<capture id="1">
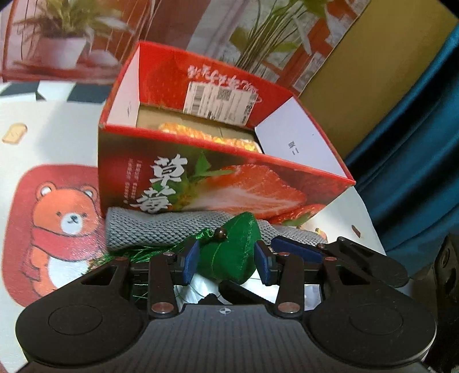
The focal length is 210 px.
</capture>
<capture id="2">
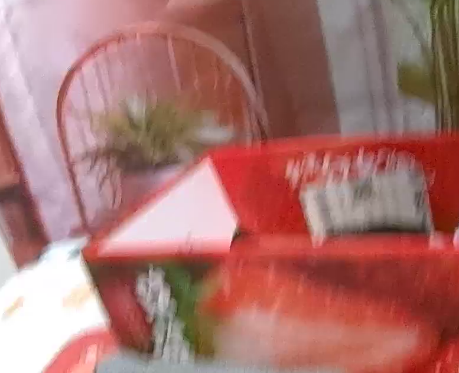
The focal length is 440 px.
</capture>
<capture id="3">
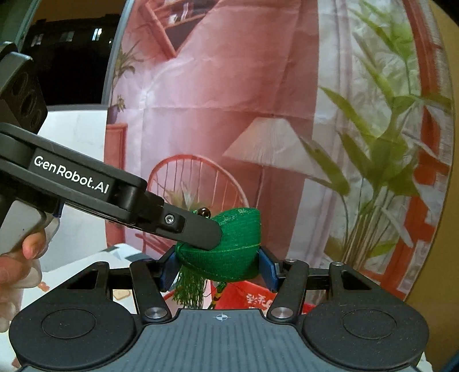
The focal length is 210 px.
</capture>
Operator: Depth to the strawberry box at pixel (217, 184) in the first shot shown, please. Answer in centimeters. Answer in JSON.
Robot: {"answer_cm": 19.3}
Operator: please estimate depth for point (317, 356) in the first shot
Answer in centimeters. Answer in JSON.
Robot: {"answer_cm": 3.8}
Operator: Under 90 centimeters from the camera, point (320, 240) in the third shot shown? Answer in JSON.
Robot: {"answer": true}
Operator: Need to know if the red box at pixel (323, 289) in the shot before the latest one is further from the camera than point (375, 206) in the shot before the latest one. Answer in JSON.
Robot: {"answer": false}
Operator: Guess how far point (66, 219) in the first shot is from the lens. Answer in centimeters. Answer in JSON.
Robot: {"answer_cm": 18.0}
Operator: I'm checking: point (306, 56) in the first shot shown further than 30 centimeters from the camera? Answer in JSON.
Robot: {"answer": true}
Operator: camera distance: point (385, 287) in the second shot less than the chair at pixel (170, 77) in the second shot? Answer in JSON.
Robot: {"answer": true}
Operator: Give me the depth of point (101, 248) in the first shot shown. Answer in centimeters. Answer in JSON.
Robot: {"answer_cm": 18.5}
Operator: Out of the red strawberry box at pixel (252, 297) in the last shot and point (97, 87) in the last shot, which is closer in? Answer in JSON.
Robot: {"answer": "red strawberry box at pixel (252, 297) in the last shot"}
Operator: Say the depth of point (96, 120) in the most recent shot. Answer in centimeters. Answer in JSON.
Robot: {"answer_cm": 96.8}
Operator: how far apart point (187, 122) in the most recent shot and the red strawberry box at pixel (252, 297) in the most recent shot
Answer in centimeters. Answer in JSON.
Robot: {"answer_cm": 50.8}
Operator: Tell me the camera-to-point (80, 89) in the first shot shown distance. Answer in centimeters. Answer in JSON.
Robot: {"answer_cm": 30.6}
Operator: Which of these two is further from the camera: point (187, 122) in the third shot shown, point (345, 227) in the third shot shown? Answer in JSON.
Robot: {"answer": "point (187, 122) in the third shot shown"}
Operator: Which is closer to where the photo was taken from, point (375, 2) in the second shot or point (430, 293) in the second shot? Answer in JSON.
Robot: {"answer": "point (430, 293) in the second shot"}
